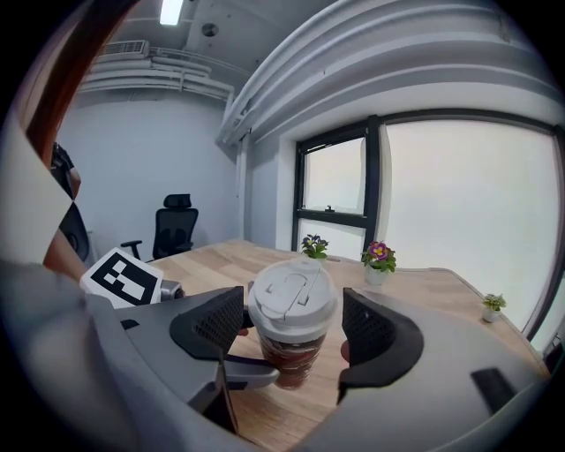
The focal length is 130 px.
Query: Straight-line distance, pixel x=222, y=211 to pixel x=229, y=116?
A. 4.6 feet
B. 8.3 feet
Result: A. 4.6 feet
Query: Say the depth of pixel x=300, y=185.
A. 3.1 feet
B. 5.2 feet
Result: B. 5.2 feet
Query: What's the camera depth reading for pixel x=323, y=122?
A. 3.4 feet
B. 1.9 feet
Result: A. 3.4 feet
